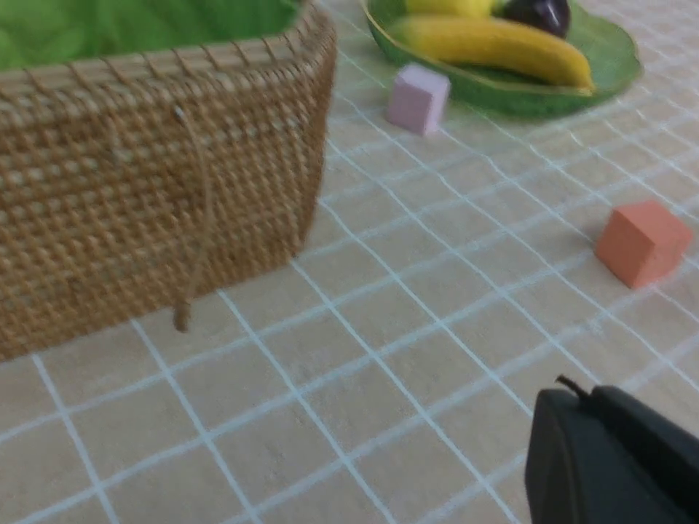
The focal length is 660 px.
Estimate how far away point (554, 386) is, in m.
0.36
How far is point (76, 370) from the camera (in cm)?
32.2
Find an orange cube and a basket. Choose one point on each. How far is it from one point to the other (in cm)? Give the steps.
Orange cube: pixel (645, 239), depth ≈ 40.8 cm
Basket: pixel (85, 190), depth ≈ 26.5 cm
Gap across the image ≈ 29.4 cm
Depth gap = 40.8 - 26.5 = 14.3 cm
Straight-line distance = √(gap across the image² + depth gap²) = √(29.4² + 14.3²) = 32.7 cm
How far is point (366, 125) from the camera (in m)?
0.57
